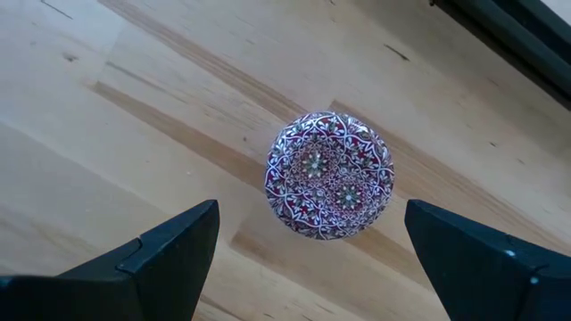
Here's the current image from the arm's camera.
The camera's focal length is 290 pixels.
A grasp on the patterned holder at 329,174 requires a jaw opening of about 61 mm.
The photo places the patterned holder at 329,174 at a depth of 135 mm.
